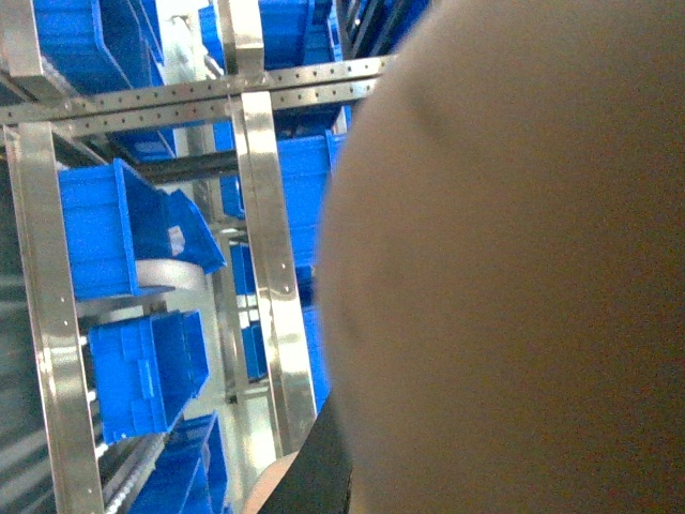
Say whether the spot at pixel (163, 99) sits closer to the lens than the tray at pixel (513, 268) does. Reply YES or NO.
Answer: NO
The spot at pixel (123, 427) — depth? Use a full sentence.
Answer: The distance from the camera to the spot at pixel (123, 427) is 111.0 cm.
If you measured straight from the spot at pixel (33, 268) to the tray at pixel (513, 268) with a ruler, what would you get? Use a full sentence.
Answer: The tray at pixel (513, 268) lies at a distance from the spot at pixel (33, 268) of about 122.3 cm.
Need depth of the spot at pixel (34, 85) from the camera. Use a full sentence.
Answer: From the lens, the spot at pixel (34, 85) is about 107.4 cm away.
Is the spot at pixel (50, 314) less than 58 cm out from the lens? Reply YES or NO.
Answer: NO
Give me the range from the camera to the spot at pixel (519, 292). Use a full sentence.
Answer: Relative to the camera, the spot at pixel (519, 292) sits at a depth of 4.2 cm.
